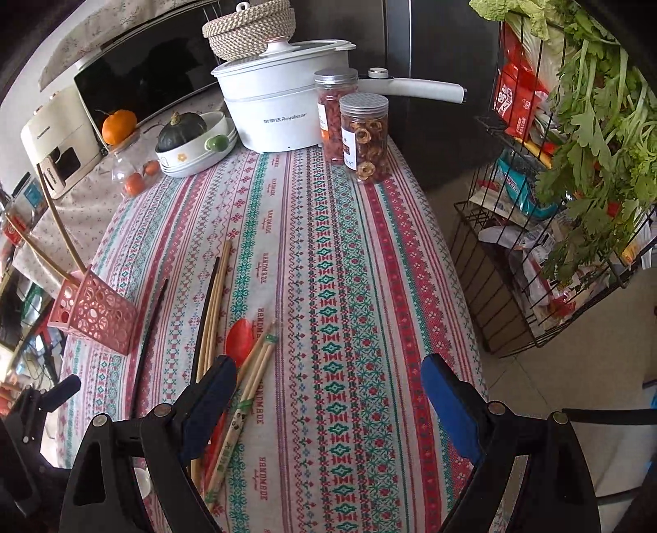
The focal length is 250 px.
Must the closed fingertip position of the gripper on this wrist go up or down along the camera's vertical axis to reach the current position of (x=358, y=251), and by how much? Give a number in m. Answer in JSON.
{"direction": "up", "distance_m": 0.076}

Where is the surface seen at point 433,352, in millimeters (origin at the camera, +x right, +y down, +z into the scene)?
(86, 54, 195)

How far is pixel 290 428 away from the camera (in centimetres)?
18.3

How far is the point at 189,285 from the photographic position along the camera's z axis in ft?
0.88

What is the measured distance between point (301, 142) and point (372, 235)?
208 mm

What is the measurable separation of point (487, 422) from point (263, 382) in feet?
0.61

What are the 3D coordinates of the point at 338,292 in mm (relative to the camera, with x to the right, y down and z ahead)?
(8, 3, 243)

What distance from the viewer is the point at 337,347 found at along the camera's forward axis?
21.6 centimetres

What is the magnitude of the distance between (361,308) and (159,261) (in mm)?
279

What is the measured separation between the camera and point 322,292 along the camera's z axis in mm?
244

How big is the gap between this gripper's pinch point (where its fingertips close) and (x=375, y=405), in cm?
8.6

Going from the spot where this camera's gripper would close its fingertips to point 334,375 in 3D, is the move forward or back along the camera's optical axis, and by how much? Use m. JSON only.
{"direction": "forward", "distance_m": 0.074}

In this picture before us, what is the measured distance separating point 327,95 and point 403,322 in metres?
0.29

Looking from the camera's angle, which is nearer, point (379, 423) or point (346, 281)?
point (379, 423)

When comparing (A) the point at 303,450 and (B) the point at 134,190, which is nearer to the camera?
(A) the point at 303,450

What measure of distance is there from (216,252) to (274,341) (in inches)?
5.69

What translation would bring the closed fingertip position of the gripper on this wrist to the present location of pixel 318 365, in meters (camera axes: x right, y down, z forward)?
(-0.011, 0.029, 0.080)

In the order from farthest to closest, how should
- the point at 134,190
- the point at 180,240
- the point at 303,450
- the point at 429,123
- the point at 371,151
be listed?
1. the point at 429,123
2. the point at 134,190
3. the point at 180,240
4. the point at 371,151
5. the point at 303,450

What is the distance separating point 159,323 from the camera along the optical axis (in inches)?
9.68

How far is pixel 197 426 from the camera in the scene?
6.9cm

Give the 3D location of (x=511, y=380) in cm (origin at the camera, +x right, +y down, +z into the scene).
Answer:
(40.8, 20.6, 43.4)

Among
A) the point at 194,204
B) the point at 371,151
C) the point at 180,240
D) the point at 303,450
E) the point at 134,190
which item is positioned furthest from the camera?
the point at 134,190

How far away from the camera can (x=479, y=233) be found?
1.190ft

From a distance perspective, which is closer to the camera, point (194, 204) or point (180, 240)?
point (180, 240)

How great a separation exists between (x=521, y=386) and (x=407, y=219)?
481 millimetres

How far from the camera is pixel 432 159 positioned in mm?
606

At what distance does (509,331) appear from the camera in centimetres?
35.2
